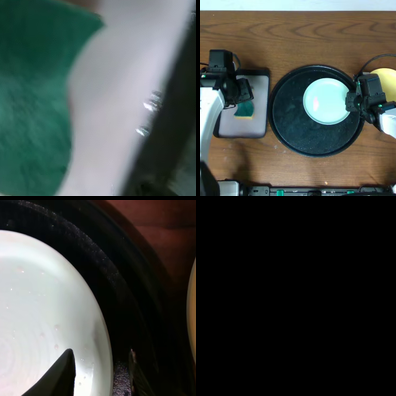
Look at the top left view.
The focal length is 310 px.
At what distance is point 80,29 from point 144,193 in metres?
0.10

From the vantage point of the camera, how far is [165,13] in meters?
0.20

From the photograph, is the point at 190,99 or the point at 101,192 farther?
the point at 101,192

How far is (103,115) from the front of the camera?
0.20 metres

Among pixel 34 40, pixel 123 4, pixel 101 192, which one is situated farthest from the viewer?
pixel 101 192

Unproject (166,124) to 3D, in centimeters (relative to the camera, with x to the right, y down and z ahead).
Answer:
(4.1, 1.6, 20.3)

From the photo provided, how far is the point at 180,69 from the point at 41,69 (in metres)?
0.09

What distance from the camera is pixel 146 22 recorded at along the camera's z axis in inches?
7.69

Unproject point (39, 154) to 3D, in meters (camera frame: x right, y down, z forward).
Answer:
(-0.034, 0.032, 0.173)

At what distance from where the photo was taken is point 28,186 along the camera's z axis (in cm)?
17.5

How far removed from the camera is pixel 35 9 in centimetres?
15.6

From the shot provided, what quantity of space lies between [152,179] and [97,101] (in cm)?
5.9

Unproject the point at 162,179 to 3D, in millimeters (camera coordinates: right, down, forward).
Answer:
(37, 49, 198)

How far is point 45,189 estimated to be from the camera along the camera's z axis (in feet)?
0.58

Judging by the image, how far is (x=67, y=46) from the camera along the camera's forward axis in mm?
164

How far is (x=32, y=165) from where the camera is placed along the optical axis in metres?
0.17

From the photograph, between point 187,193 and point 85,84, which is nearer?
point 85,84

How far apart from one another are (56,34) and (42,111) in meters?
0.04

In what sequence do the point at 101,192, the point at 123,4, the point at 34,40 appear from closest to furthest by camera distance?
the point at 34,40, the point at 123,4, the point at 101,192

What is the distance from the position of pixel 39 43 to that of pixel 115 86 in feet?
0.21

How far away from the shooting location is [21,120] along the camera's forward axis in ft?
0.55

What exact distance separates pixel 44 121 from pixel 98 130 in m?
0.05
